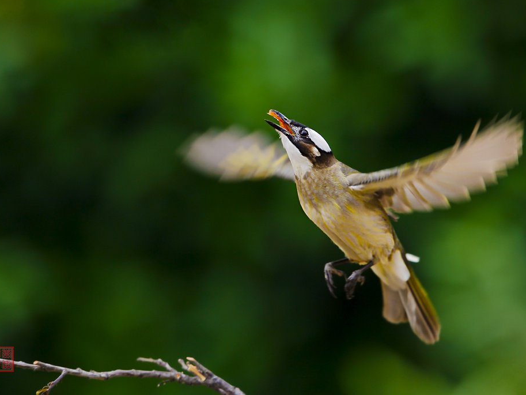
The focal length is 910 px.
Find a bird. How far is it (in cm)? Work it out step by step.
Location: (364, 196)
Opposite edges: (185, 158), (484, 189)
Apparent size = √((484 - 185)² + (189 - 158)²) = 301 px
Real size ≈ 19.5 cm
Distance from the camera = focal length × real size / apparent size = 910 × 19.5 / 301 = 59.0 cm
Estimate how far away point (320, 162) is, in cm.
59.2
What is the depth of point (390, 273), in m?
0.658
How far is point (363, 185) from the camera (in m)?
0.559
